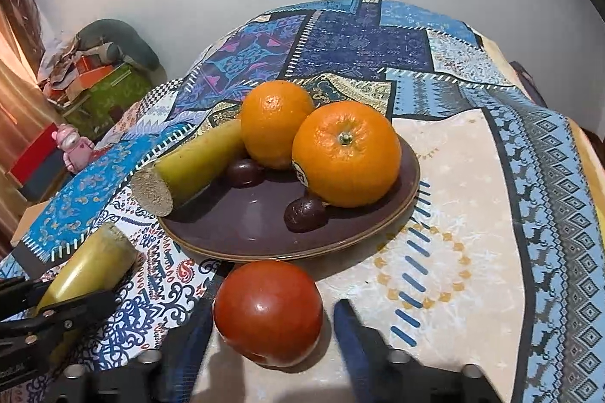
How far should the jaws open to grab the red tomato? 4cm
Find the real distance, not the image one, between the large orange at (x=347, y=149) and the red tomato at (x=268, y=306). 9cm
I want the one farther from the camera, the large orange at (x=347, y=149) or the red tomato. The large orange
